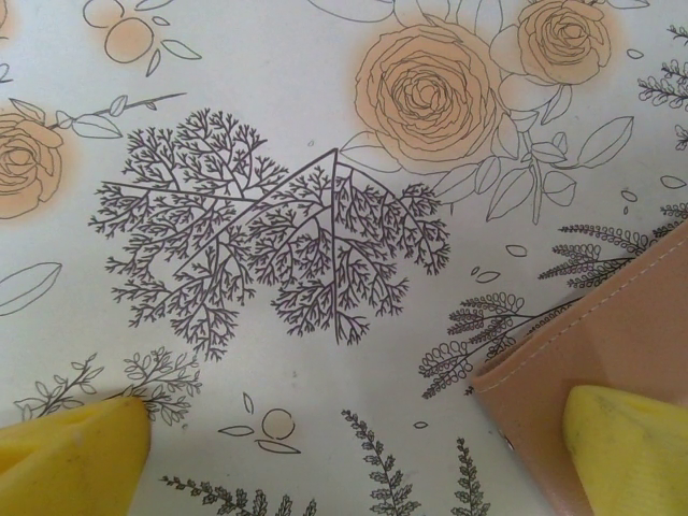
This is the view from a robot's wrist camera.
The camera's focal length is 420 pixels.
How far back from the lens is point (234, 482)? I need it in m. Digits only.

0.095

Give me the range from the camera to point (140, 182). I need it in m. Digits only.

0.102

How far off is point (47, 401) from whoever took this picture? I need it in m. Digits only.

0.095

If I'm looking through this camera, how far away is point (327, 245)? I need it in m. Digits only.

0.103

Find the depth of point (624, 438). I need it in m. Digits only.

0.075

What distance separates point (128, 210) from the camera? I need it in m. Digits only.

0.101

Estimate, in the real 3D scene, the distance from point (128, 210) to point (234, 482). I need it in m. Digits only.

0.069

